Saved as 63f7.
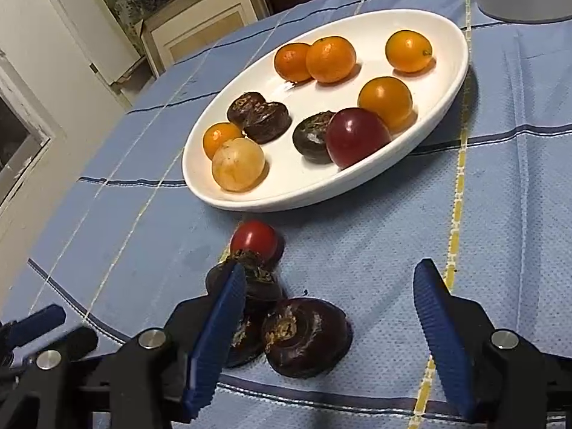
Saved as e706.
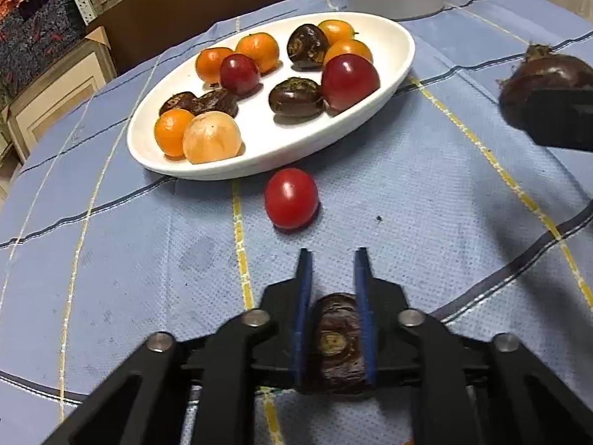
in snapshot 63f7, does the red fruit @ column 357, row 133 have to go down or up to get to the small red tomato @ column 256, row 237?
Down.
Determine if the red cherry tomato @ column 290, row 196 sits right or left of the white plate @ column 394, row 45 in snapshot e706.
Left.
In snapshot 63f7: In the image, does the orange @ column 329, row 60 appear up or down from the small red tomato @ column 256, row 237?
Up.
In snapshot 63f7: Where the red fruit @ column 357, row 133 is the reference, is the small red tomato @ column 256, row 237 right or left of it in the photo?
Left.
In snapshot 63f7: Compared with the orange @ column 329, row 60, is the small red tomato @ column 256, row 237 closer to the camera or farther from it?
Closer.
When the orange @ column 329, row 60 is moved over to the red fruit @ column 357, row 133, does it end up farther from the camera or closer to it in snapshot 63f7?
Closer.
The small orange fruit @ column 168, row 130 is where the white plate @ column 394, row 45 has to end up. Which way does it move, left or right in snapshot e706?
Left.
